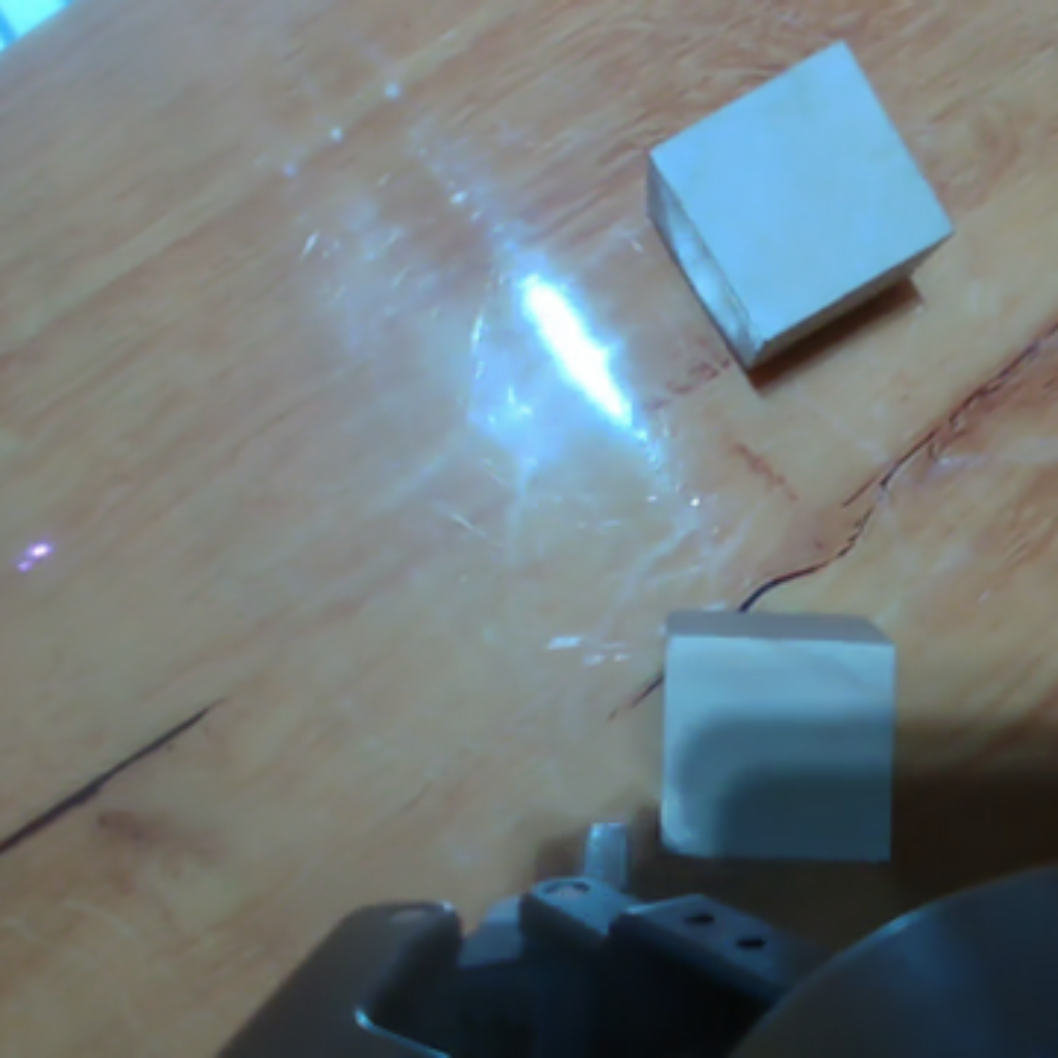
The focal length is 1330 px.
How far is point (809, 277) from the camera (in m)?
0.286
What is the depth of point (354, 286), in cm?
33.7
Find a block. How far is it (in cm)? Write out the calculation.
Pixel: (794, 207)
Endpoints: (731, 103), (851, 305)
Span in the image = sqrt((851 - 731)**2 + (305 - 103)**2) = 235 px
Actual span ~ 5.1 cm
Distance from the camera = focal length * actual span / span in the image = 1330 * 5.1 / 235 = 28.9 cm
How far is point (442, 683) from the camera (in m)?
0.336
